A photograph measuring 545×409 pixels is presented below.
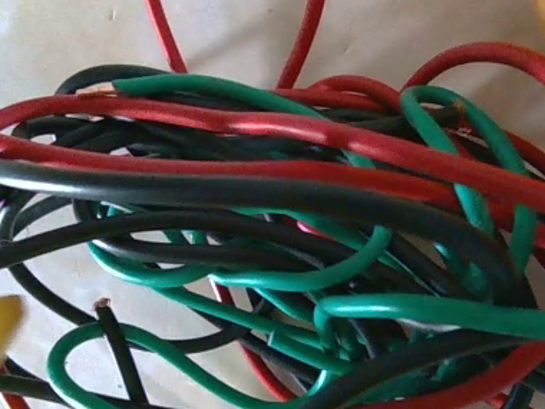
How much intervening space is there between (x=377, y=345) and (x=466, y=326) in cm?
2.4

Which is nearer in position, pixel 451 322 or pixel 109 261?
pixel 451 322

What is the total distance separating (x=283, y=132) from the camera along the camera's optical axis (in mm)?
84

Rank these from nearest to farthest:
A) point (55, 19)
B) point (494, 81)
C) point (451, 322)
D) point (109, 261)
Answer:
point (451, 322) → point (109, 261) → point (494, 81) → point (55, 19)

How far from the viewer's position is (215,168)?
7.4 cm

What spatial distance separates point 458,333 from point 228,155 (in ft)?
0.142

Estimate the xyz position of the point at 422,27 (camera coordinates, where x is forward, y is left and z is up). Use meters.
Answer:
(0.120, -0.031, 0.036)

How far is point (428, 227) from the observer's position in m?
0.067

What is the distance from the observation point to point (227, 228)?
83 millimetres

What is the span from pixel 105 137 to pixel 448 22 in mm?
73

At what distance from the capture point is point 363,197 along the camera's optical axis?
0.066 metres

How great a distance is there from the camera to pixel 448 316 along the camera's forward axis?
0.070 m

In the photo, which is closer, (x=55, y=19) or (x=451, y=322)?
(x=451, y=322)

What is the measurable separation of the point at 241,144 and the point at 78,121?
3.0cm

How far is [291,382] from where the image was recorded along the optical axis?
12.4cm

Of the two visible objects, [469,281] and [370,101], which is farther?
[370,101]

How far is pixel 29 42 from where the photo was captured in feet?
0.470

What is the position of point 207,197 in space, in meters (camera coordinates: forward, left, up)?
(0.068, 0.008, 0.001)

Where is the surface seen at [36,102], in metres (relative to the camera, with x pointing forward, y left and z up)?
(0.095, 0.040, 0.017)

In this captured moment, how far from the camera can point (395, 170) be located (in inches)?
3.24

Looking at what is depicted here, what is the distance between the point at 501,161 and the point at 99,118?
0.218 feet

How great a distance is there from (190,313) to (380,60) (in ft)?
0.234

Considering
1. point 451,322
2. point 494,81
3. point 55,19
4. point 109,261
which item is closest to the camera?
point 451,322
